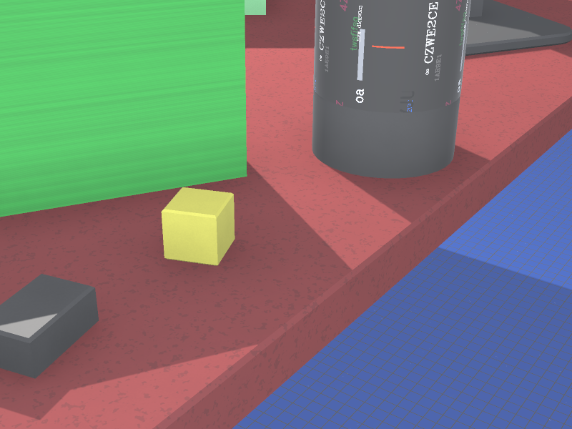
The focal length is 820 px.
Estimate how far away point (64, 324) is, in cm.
31.8
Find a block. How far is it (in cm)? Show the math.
Position in the image: (43, 323)
Endpoints: (16, 293), (66, 348)
Size in pixels = √((66 − 16)² + (348 − 293)²) = 74 px
True size ≈ 3.0 cm
Distance from the camera = focal length × true size / size in pixels = 820 × 3.0 / 74 = 33.2 cm
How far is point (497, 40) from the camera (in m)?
0.710
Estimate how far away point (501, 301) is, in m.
1.519
